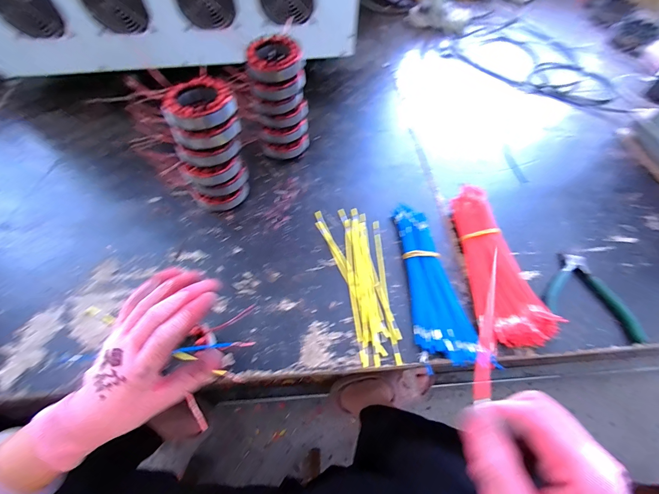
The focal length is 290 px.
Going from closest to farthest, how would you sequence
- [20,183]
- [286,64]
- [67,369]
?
1. [67,369]
2. [286,64]
3. [20,183]

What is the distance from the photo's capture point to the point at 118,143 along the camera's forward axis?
60.9cm

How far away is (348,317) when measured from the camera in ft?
1.341

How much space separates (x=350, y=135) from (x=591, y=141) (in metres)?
0.508

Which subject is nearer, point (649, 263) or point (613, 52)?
point (649, 263)

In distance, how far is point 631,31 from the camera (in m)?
0.826

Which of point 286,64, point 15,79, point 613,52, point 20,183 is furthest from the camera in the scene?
point 613,52

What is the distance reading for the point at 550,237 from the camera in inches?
19.04

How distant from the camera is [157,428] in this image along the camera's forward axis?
0.572m

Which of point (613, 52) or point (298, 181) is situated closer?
point (298, 181)

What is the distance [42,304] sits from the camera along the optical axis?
1.387 ft

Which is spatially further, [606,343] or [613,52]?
[613,52]

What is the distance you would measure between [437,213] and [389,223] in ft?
0.285

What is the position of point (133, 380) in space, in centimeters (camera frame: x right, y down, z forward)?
(-15.5, 10.6, 23.1)

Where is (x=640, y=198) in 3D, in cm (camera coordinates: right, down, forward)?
(56.6, -8.8, 53.2)

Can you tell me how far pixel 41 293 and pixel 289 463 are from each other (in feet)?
2.267

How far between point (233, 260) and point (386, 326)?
0.254 metres

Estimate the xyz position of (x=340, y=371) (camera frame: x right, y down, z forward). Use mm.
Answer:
(15, 159, 372)

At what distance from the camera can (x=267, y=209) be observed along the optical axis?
0.519m

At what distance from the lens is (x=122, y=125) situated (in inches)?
24.39

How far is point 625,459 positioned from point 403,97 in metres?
1.080

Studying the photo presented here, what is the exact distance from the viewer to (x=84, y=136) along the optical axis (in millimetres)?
624

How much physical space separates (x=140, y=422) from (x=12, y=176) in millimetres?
603
